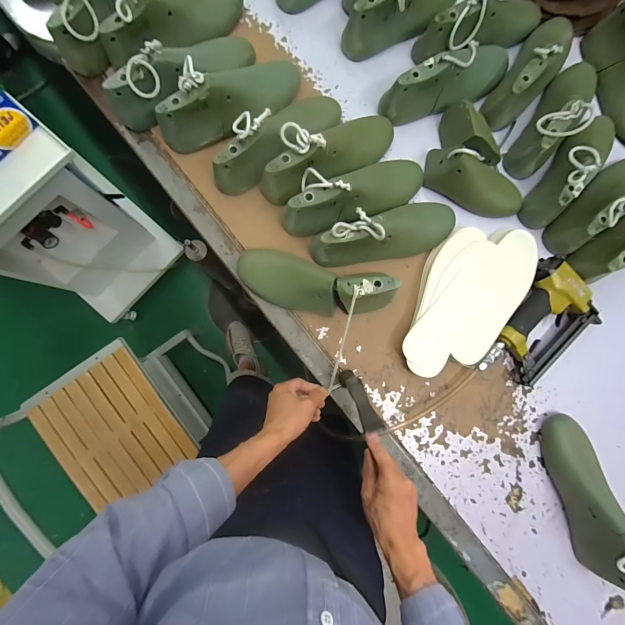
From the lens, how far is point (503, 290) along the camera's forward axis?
50.7 cm

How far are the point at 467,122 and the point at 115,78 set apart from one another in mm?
552

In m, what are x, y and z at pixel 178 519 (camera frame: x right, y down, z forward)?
(-0.134, 0.207, 0.302)

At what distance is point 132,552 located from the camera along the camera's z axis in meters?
0.270

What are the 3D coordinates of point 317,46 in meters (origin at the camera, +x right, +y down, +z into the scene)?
(0.008, -0.488, 0.554)

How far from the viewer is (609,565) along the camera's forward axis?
453 mm

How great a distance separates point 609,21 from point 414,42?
0.347 metres

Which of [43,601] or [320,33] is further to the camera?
[320,33]

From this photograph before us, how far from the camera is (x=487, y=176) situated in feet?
1.614

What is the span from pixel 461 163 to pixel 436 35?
0.761 feet

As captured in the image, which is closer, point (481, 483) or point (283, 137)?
point (283, 137)

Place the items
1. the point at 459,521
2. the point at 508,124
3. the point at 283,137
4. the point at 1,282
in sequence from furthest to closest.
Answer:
1. the point at 1,282
2. the point at 508,124
3. the point at 459,521
4. the point at 283,137

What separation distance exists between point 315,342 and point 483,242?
1.112 feet

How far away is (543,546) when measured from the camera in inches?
20.00

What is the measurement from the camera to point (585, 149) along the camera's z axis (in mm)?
482

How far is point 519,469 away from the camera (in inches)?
20.41

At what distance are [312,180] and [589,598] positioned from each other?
0.828 m

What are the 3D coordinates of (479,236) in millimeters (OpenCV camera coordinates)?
(290, -133, 525)

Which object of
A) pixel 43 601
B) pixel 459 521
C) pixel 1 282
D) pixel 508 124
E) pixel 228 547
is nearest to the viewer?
pixel 43 601

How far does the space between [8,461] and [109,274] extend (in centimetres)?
59.2

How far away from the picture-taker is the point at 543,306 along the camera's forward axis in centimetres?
51.3

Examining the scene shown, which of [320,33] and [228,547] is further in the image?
[320,33]

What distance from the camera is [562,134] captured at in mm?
483
